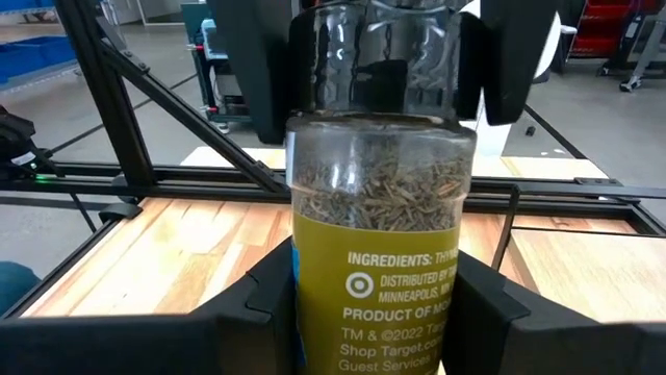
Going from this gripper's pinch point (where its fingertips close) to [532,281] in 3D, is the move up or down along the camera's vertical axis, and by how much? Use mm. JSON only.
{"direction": "down", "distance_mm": 36}

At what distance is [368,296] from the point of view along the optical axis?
68 millimetres

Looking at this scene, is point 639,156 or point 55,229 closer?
point 55,229

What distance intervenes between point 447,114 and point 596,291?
18.8 cm

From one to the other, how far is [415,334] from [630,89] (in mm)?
4341

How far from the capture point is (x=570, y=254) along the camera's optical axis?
21.2cm

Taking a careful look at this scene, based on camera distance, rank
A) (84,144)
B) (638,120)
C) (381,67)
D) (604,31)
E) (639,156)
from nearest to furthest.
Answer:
(381,67) < (639,156) < (84,144) < (638,120) < (604,31)

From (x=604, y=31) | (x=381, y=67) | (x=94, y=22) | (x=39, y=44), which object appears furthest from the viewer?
(x=604, y=31)

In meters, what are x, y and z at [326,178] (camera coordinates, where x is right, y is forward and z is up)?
(-0.002, 0.066, 0.002)

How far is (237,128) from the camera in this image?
2.57 metres

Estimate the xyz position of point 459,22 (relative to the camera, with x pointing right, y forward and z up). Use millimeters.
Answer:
(24, 64, 32)

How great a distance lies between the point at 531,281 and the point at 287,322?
0.18 metres

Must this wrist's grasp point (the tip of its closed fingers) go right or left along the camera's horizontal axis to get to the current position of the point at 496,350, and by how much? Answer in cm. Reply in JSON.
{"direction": "right", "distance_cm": 2.0}

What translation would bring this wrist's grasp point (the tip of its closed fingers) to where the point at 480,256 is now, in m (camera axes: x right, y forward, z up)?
(0.170, 0.306, -0.065)

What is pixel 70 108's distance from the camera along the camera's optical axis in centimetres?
305.6

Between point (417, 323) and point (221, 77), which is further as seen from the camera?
point (221, 77)

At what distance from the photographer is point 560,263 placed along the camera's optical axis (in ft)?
0.68

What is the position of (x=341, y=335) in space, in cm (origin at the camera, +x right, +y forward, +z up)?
(0.2, 7.0, -3.1)

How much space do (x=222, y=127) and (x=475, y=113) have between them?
2.66m

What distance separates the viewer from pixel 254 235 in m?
0.46

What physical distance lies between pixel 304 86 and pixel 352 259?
0.04m

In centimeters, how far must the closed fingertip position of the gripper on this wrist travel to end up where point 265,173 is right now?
41.5

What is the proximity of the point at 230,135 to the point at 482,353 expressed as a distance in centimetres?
255.8

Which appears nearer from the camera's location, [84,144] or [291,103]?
[291,103]

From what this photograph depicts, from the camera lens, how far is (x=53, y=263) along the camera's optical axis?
145.4cm

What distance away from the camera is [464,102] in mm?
67

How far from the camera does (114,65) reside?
434 millimetres
